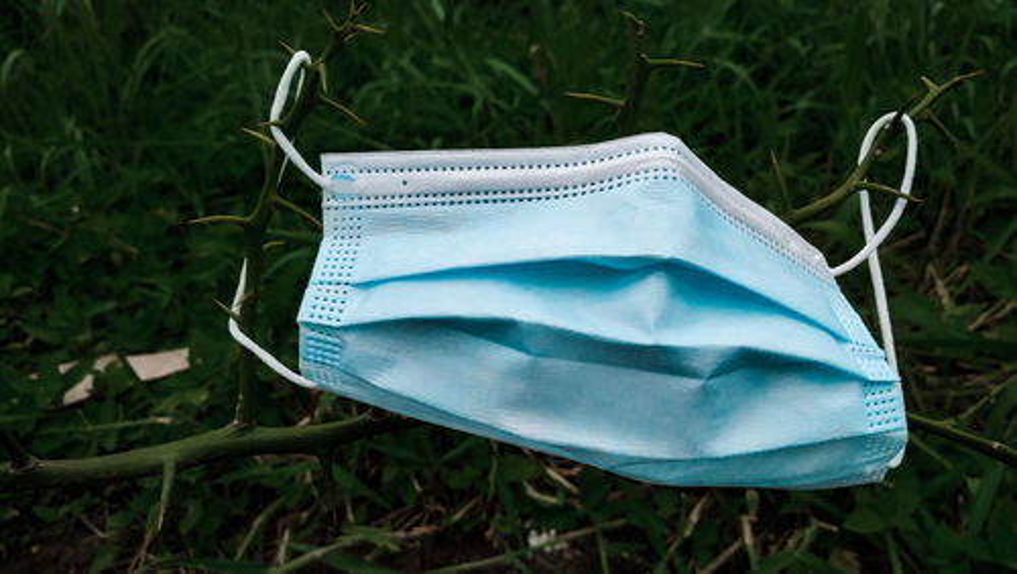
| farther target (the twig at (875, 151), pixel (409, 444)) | pixel (409, 444) |
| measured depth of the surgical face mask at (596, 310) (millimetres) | 365 |
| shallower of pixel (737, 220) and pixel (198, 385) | pixel (737, 220) |
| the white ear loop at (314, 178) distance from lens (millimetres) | 370 |
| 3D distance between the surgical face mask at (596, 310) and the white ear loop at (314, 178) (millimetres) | 88 |
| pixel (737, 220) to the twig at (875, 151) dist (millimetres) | 45 |
